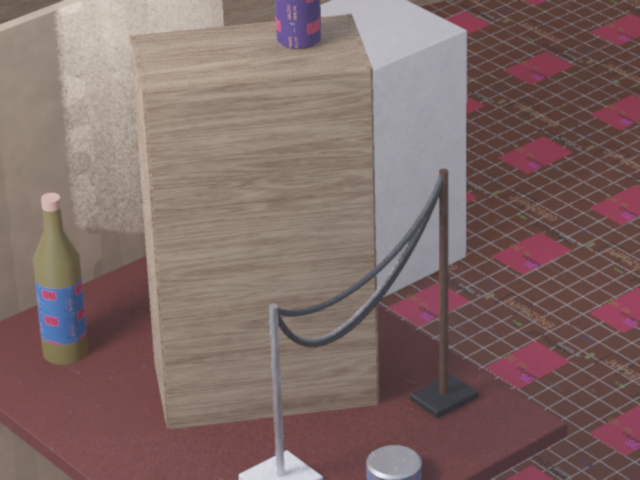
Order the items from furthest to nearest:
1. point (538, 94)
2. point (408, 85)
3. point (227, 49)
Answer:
point (538, 94), point (408, 85), point (227, 49)

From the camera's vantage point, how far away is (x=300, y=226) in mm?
3937

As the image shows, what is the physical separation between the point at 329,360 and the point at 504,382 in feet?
4.186

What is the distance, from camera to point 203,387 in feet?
13.339

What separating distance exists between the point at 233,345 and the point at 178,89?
46.9cm

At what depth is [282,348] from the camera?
13.290 ft

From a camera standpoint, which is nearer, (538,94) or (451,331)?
(451,331)

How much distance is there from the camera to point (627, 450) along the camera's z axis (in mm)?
5088

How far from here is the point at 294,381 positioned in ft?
13.412

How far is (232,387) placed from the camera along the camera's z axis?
4075 mm

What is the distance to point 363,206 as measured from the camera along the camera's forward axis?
3.936 m

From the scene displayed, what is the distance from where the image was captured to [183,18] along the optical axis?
173.09 inches

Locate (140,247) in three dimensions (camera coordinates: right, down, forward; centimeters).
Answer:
(-31.8, 1.3, 454.9)

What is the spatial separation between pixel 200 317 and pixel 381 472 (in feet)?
1.221

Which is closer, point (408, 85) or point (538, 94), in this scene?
point (408, 85)

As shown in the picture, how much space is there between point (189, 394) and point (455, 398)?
0.428 m

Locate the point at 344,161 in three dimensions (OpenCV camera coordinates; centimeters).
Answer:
(3.7, -11.9, 388.9)

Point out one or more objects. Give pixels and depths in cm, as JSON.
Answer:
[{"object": "can", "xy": [394, 464], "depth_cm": 394.5}]
